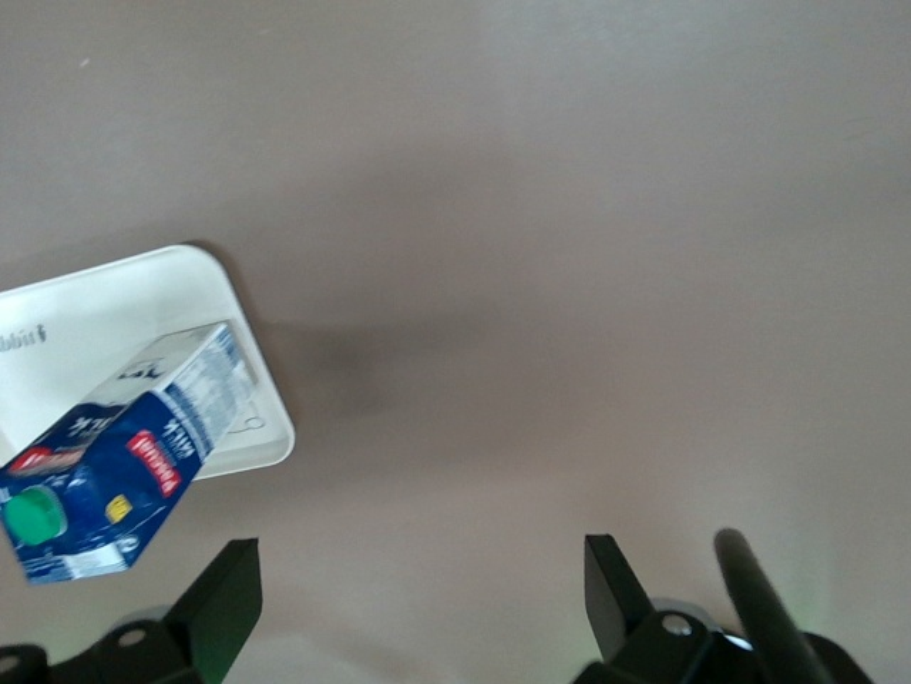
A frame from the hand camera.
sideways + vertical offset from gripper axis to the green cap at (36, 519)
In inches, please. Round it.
Shift 9 in to the left and 2 in down.
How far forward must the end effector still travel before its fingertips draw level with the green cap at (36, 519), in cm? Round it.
Looks like 14 cm.
